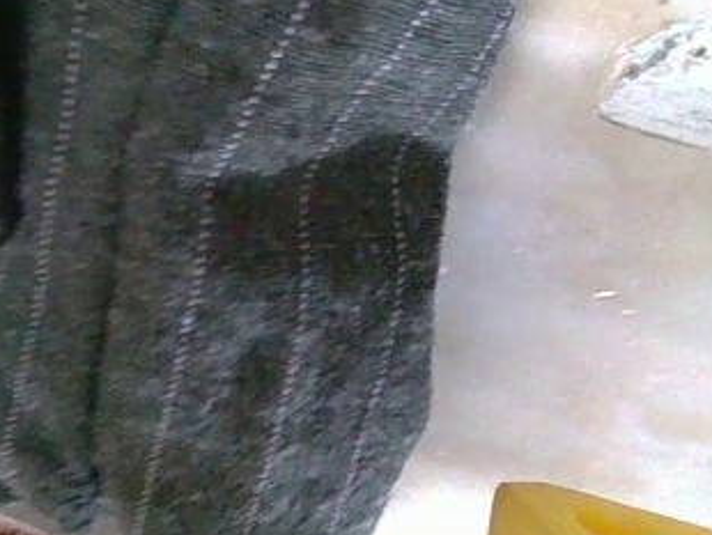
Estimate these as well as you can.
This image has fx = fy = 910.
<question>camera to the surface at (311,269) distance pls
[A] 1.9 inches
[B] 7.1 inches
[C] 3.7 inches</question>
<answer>[C] 3.7 inches</answer>
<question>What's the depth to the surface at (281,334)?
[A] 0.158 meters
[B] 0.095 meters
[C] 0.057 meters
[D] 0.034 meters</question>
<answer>[B] 0.095 meters</answer>
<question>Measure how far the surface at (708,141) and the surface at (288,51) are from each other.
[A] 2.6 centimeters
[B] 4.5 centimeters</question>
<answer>[B] 4.5 centimeters</answer>
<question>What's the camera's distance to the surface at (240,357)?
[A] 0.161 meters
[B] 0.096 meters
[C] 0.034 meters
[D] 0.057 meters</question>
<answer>[B] 0.096 meters</answer>
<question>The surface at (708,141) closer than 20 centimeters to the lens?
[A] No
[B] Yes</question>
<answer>[B] Yes</answer>
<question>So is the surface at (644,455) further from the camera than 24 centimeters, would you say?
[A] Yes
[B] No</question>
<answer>[B] No</answer>
